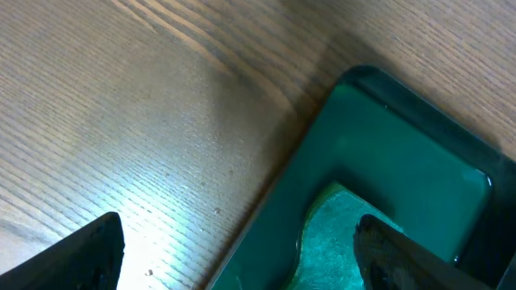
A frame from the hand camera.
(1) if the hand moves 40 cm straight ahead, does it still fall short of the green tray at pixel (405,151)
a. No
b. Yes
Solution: a
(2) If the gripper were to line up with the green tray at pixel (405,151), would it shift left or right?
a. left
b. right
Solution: b
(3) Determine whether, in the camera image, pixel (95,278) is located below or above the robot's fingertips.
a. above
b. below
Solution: b
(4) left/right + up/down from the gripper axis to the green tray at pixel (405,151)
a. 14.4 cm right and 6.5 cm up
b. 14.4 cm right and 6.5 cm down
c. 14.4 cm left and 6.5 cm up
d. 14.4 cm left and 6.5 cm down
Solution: b
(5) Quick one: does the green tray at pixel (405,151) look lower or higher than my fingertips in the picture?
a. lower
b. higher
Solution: b
